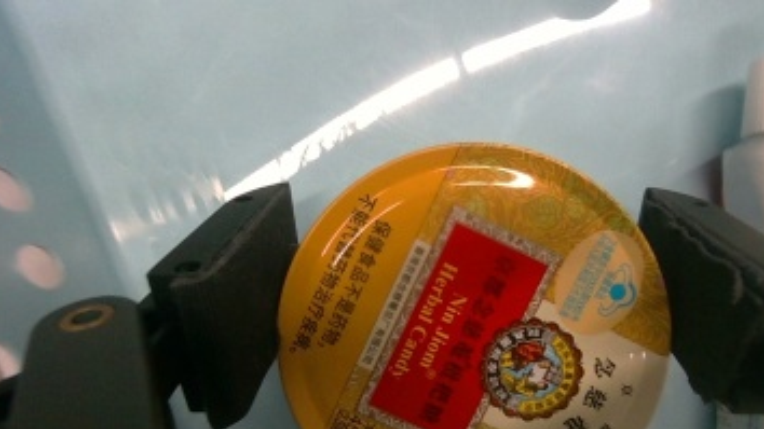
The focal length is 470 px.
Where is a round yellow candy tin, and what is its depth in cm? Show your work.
Location: (473, 311)
Opposite edges: (279, 329), (667, 329)
Apparent span = 667 - 279 = 388 px
Physical span: about 6.1 cm
Depth = focal length * physical span / apparent span = 470 * 6.1 / 388 = 7.4 cm
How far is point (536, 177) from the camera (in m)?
0.073
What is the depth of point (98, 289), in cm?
9.9
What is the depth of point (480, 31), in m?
0.105
